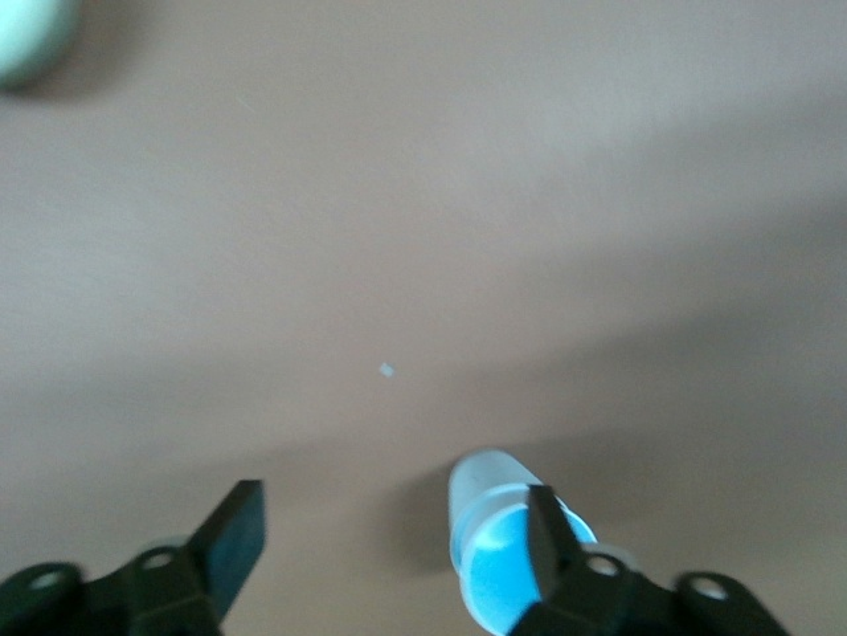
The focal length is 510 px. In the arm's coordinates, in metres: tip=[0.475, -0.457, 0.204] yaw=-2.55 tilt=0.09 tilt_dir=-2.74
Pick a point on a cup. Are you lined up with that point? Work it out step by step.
Cup: at (490, 482)
Spot straight below the gripper: (387, 380)
Error right in the image ≈ 0.061 m
Error up in the image ≈ -0.052 m
Image right, in the arm's axes = (cos(yaw), sin(yaw)) = (cos(-2.55), sin(-2.55)) = (-0.830, -0.558)
Image up, in the arm's axes = (-sin(yaw), cos(yaw)) = (0.558, -0.830)
Move = error right · image right + error up · image up = 0.061 · (-0.830, -0.558) + (-0.052) · (0.558, -0.830) = (-0.080, 0.009) m
Target = tip + move = (0.475, -0.457) + (-0.080, 0.009) = (0.395, -0.448) m
Length of the move = √((-0.080)² + 0.009²) = 0.081 m
Lined up (within 0.02 m)? 0.081 ≥ 0.02, so no
